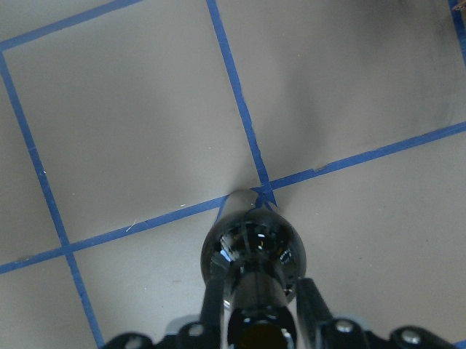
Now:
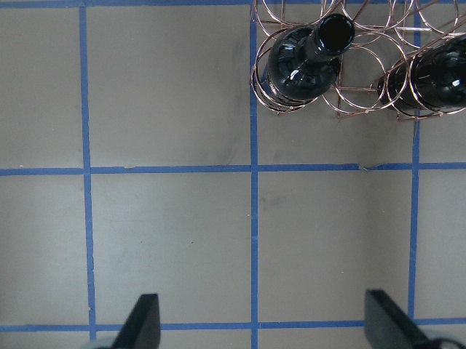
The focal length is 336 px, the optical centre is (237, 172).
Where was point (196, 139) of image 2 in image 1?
[398, 105]
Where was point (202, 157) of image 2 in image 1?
[411, 126]
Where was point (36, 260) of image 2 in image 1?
hidden
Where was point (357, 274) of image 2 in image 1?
out of view
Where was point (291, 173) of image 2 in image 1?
out of view
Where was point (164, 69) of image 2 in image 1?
[331, 26]
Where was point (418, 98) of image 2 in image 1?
out of view
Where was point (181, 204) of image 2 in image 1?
[400, 195]
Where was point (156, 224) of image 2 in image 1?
[373, 230]
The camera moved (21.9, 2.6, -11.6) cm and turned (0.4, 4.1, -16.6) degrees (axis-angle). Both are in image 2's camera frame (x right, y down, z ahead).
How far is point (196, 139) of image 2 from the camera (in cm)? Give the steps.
Match in image 1: (398, 105)
Lens distortion: small
Corrected for the turn = (398, 105) rotated by (-0.4, -4.1, 16.6) degrees = (381, 153)
Disparity in x = 381 - 196 = 185 px
Pixels from centre = 381 - 237 = 144 px
Depth = (focal length · move right - pixels from centre · move ahead) / disparity = (336 · 21.9 - 144 · (-11.6)) / 185 = (7358.4 - (-1670.4)) / 185 = 9028.8 / 185 = 48.8 cm
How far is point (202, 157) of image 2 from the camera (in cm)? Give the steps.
Match in image 1: (411, 126)
Lens distortion: small
Corrected for the turn = (411, 126) rotated by (-0.4, -4.1, 16.6) degrees = (387, 176)
Disparity in x = 387 - 202 = 185 px
Pixels from centre = 387 - 237 = 150 px
Depth = (focal length · move right - pixels from centre · move ahead) / disparity = (336 · 21.9 - 150 · (-11.6)) / 185 = (7358.4 - (-1740)) / 185 = 9098.4 / 185 = 49.2 cm
